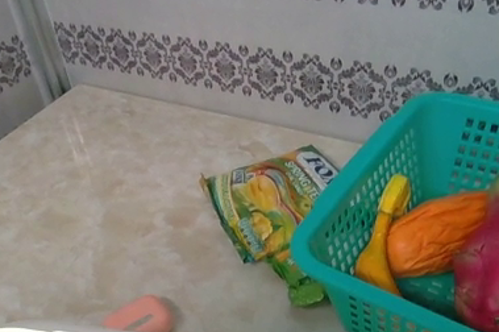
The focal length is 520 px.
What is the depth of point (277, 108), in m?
0.668
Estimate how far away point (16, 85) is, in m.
0.839
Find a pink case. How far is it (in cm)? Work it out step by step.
Pixel: (141, 314)
Edge pixels: (117, 310), (176, 318)
Size in the image = sqrt((176 - 117)^2 + (318 - 310)^2) = 60 px
Physical size ≈ 5.4 cm
Depth = focal length * physical size / size in the image = 520 * 5.4 / 60 = 46.8 cm
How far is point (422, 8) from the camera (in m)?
0.495
